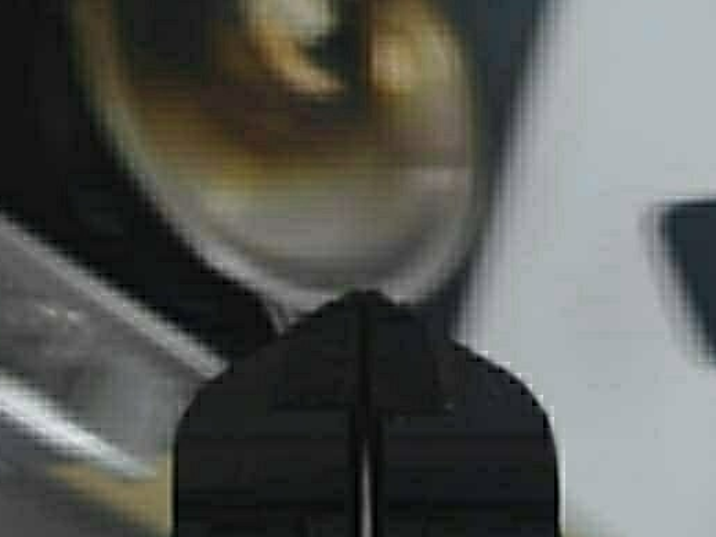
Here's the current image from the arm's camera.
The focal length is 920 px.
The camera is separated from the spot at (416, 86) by 47.0 centimetres.
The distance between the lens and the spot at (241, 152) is 39.5 centimetres.
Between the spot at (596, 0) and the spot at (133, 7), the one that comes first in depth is the spot at (133, 7).
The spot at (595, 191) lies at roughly 59.4 centimetres from the camera.
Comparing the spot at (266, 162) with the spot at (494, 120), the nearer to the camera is the spot at (266, 162).
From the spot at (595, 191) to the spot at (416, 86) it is 18.1 centimetres.
